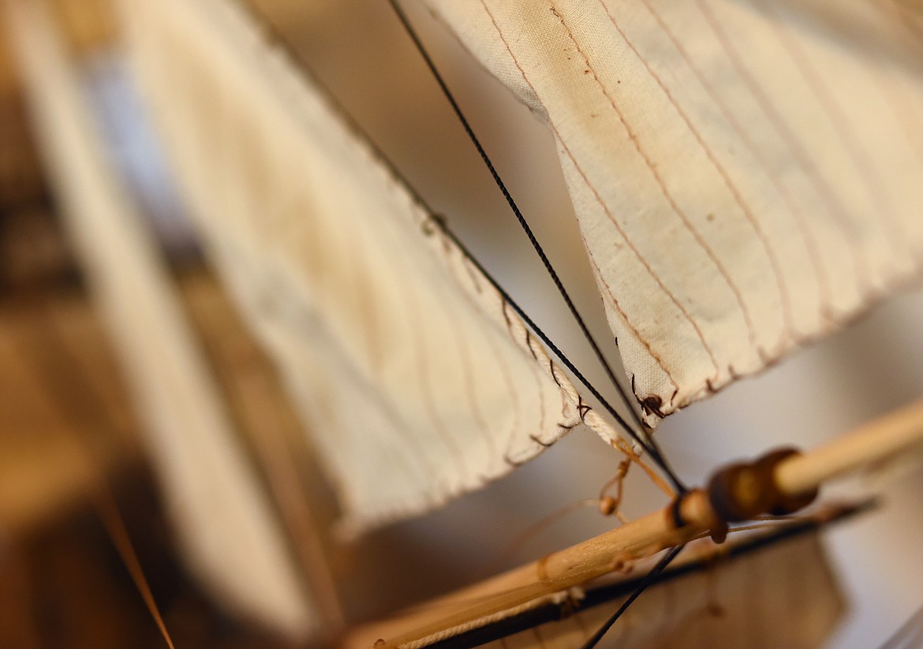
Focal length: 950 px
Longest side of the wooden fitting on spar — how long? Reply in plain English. The object referred to as the wooden fitting on spar is roughly 1.2 centimeters long.
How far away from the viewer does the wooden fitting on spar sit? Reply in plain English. The distance between the lens and the wooden fitting on spar is 10.5 centimeters.
